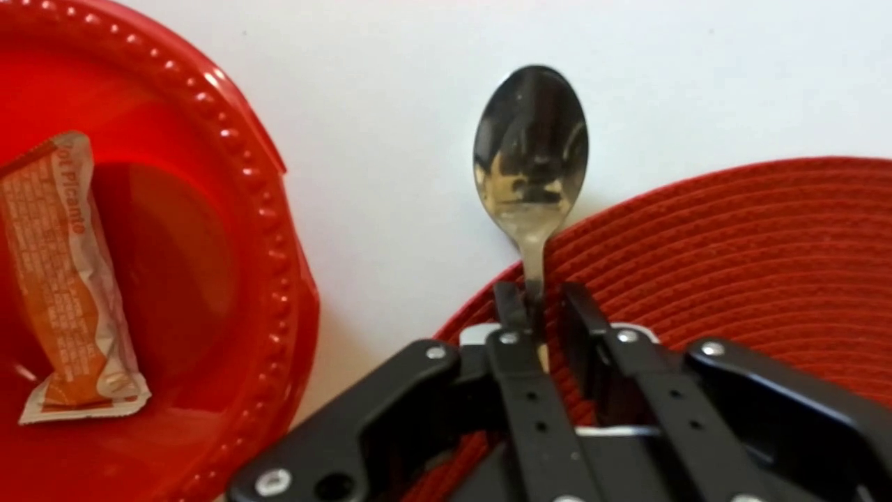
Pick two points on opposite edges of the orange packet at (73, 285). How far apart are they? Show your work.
Actual size ≈ 8.8 cm
Endpoints: (59, 134), (86, 418)
Apparent size = √((86 - 59)² + (418 - 134)²) = 285 px
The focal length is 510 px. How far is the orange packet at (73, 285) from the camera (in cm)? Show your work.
Distance from the camera = focal length · actual size / apparent size = 510 · 8.8 / 285 = 15.7 cm
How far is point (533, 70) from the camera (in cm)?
14.2
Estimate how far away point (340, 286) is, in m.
0.17
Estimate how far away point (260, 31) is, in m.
0.17
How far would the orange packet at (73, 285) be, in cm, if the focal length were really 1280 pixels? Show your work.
Distance from the camera = focal length · actual size / apparent size = 1280 · 8.8 / 285 = 39.5 cm
